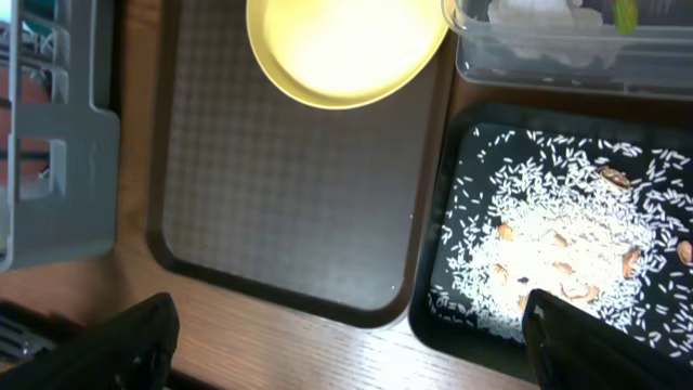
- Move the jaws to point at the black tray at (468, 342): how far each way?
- 10.0 centimetres to the right / 15.6 centimetres down
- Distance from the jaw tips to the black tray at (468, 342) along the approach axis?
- 13.7 centimetres
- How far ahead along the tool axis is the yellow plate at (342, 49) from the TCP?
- 26.4 centimetres
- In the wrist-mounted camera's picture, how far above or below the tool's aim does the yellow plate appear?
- 5.8 centimetres up
